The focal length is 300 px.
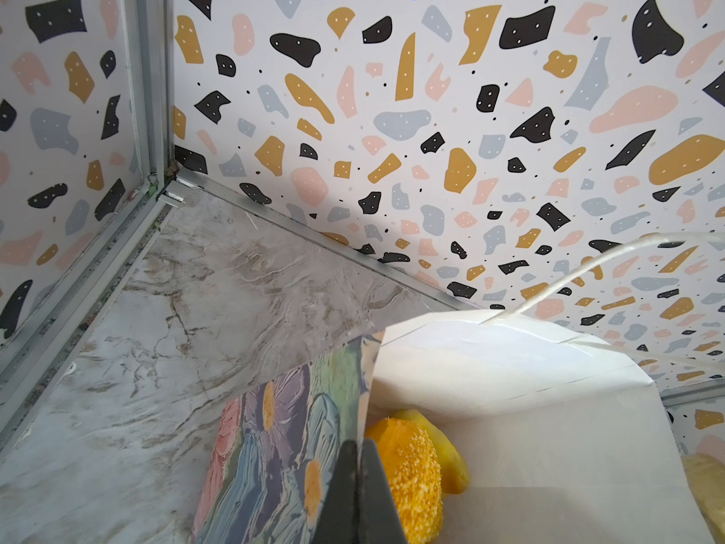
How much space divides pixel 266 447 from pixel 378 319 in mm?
318

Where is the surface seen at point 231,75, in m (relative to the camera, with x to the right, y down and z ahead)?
(-0.148, -0.206, 0.346)

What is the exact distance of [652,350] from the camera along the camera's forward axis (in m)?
0.66

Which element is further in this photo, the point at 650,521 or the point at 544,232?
the point at 544,232

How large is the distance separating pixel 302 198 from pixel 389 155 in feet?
0.48

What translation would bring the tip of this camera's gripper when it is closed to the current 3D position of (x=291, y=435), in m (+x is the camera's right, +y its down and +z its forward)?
(-0.028, 0.013, 0.038)

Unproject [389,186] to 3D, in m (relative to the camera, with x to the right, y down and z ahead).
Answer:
(0.038, -0.111, 0.433)

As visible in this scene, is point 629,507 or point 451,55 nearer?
point 629,507

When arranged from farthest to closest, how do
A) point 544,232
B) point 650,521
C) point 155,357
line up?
point 544,232 > point 155,357 > point 650,521

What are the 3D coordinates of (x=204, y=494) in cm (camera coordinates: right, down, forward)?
(-13.2, 17.3, 24.4)

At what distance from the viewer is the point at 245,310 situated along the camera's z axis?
36.6 centimetres

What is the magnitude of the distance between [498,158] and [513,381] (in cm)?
27.6

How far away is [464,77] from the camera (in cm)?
32.6

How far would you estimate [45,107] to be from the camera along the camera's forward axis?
245 millimetres

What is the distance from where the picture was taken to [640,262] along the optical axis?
48.7 centimetres

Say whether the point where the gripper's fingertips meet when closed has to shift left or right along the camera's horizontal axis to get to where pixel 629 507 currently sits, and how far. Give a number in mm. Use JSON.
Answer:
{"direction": "right", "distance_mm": 153}

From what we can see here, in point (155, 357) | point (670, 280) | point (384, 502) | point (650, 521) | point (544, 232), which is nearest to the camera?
point (384, 502)

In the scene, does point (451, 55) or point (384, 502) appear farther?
point (451, 55)

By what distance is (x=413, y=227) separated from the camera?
485 millimetres

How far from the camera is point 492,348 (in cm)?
17.8

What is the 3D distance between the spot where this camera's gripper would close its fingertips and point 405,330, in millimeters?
67

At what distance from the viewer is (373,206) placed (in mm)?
462

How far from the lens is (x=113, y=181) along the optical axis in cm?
36.3

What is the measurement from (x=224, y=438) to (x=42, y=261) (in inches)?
10.14

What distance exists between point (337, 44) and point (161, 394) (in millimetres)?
369

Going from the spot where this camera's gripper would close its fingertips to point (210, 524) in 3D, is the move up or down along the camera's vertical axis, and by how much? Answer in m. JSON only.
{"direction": "down", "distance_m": 0.097}

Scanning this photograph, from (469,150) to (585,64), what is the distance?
0.408ft
